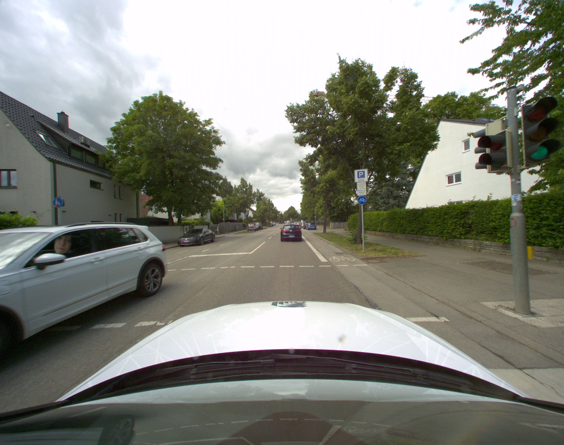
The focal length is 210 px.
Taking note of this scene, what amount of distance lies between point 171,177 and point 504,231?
22.6m

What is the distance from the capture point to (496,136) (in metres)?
3.36

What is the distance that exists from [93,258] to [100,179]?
20508mm

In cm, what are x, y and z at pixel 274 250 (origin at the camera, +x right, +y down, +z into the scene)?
(-64, 159, 1159)

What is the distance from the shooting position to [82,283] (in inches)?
124

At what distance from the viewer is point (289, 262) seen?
8021 millimetres

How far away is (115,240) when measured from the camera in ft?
14.4

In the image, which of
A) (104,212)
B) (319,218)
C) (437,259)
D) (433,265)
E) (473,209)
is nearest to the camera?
(433,265)

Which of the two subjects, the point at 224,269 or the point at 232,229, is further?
the point at 232,229

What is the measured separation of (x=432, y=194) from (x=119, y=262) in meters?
27.6

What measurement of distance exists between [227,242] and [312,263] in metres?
12.4

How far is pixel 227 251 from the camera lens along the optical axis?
1170 cm

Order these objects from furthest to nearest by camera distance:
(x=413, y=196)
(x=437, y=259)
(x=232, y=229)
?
(x=232, y=229) > (x=413, y=196) > (x=437, y=259)

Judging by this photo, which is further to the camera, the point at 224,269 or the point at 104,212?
the point at 104,212

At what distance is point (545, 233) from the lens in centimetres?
626

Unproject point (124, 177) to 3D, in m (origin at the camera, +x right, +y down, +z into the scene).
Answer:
(-16.29, -4.33, 21.27)

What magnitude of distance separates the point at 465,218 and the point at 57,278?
12.6 m

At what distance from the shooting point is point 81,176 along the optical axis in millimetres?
16473

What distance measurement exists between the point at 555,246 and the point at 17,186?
26.8 meters

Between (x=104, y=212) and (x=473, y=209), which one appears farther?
(x=104, y=212)

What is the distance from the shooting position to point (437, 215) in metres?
10.8

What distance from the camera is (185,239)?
1642 cm

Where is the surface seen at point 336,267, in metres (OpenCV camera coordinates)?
(1.68, 1.51, 7.04)
